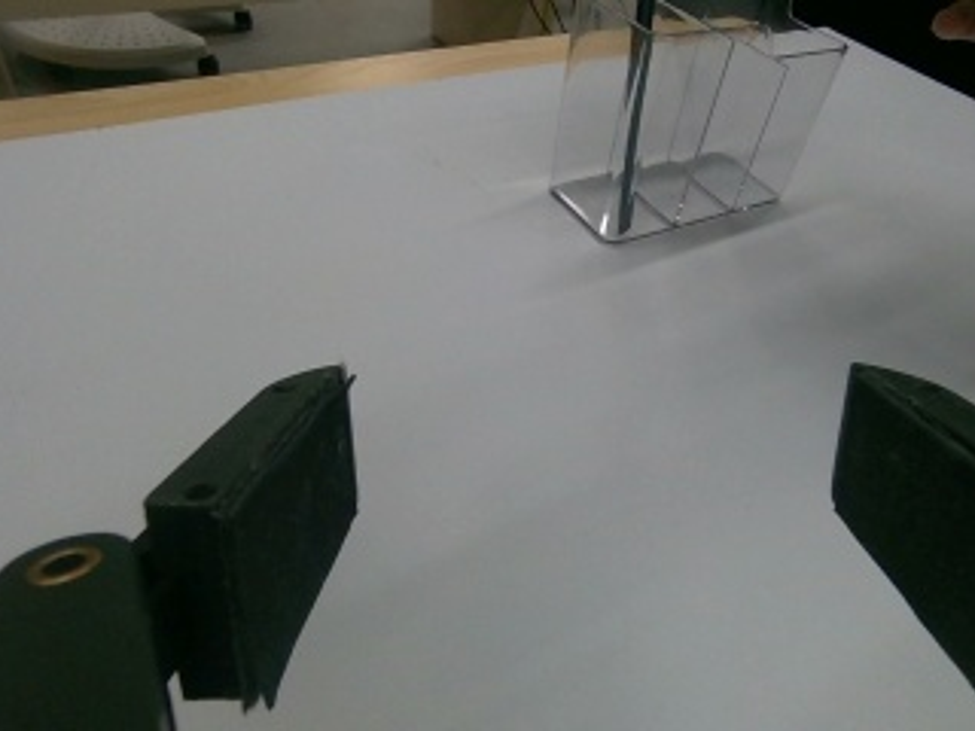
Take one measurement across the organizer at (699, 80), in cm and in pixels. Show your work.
True size: about 13.3 cm
Opposite edges: (559, 120), (815, 120)
Size in the image = 815 - 559 = 256 px
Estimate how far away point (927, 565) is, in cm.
8.1
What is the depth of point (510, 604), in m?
0.194
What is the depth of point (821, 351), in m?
0.289
